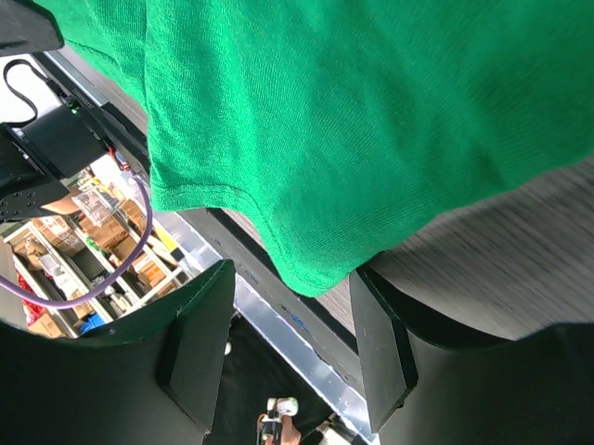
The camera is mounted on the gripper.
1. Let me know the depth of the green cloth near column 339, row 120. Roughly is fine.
9 cm
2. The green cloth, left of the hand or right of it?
right
